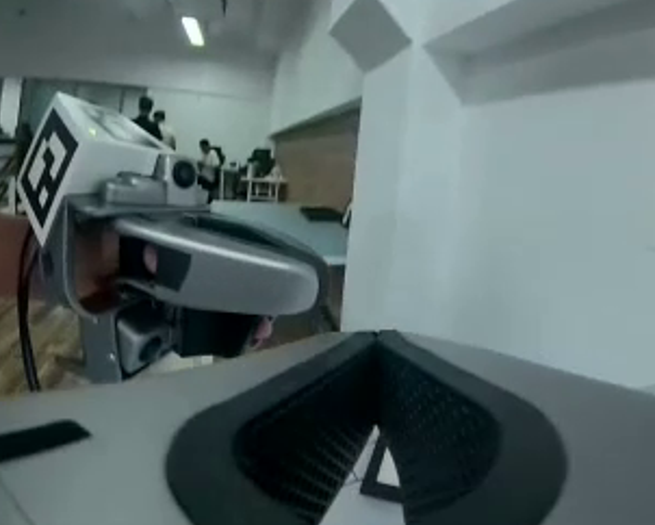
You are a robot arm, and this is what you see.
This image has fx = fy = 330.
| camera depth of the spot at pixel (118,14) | 410 cm |
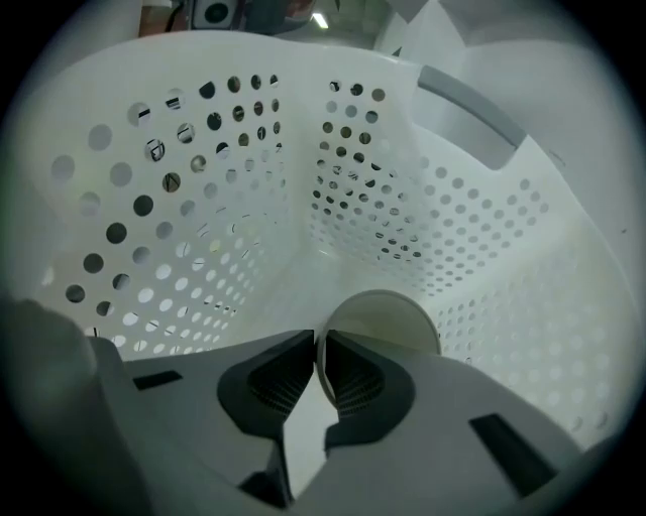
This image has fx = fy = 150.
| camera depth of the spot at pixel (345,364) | 8 cm |
